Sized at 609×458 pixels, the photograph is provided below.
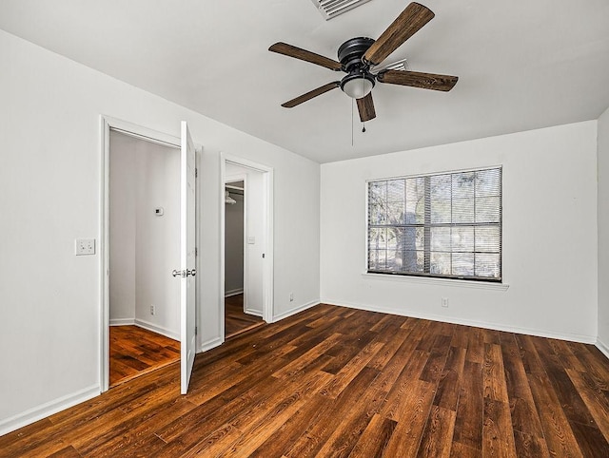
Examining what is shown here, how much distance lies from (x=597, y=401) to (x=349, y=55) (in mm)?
2996

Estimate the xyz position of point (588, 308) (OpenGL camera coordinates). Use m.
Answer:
(3.12, -0.87, -3.31)

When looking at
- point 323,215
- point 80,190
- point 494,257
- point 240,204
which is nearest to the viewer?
point 80,190

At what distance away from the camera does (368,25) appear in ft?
5.71

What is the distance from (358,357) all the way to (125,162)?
3.66 meters

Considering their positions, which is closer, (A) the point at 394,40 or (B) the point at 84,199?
(A) the point at 394,40

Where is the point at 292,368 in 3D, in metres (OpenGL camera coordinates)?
(-0.11, -1.26, -2.71)

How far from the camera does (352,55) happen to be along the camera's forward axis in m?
1.89

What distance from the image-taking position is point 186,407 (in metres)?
2.11

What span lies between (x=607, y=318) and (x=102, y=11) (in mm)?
4814

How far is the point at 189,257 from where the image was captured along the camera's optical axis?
8.26 ft

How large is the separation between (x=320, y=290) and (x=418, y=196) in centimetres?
222

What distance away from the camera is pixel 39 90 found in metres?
2.01

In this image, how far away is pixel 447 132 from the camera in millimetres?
3643

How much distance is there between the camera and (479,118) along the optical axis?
321cm

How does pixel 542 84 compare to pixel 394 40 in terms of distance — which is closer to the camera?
pixel 394 40

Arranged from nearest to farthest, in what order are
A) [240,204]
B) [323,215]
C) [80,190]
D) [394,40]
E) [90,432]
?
[394,40] < [90,432] < [80,190] < [323,215] < [240,204]

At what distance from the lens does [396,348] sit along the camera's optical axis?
320 cm

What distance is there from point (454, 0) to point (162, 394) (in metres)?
3.14

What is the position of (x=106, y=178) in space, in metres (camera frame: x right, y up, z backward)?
(-1.52, 0.39, -2.31)

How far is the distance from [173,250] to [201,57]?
6.75ft

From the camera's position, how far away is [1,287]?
1846mm

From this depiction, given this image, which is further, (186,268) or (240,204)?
(240,204)
